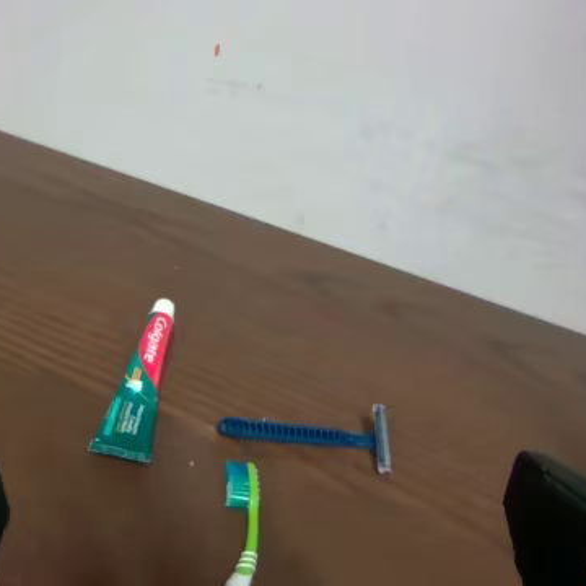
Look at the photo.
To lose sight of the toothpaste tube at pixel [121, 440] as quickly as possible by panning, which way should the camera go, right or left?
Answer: Right.
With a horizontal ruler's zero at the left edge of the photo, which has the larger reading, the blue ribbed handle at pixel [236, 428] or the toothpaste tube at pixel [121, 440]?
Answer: The blue ribbed handle.
